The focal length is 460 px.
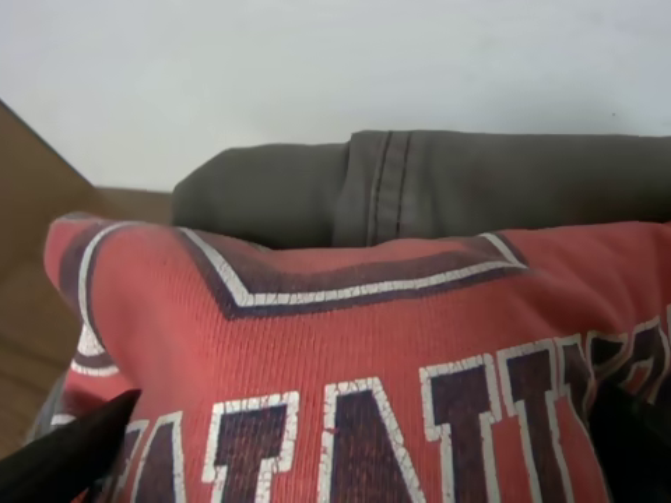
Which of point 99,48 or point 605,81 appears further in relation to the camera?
point 99,48

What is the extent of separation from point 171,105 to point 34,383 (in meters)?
0.19

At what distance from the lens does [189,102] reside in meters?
0.25

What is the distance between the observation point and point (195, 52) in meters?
0.22

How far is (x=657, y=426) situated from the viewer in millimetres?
71

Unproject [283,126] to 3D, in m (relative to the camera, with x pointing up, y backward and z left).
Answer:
(0.064, -0.235, 0.026)

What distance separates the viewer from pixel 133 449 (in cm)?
7.6

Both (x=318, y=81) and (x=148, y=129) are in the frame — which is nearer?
(x=318, y=81)

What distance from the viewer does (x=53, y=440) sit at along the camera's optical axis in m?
0.07

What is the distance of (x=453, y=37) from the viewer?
155mm

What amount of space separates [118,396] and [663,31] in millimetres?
170

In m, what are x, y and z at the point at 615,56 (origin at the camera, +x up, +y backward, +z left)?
(0.062, -0.136, -0.089)

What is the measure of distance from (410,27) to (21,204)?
34.1 centimetres

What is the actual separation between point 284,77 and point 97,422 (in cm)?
16.6

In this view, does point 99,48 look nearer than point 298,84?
No

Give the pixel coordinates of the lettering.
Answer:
[364, 411]

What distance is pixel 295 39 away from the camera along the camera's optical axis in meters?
0.19

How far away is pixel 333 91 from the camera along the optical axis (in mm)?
200
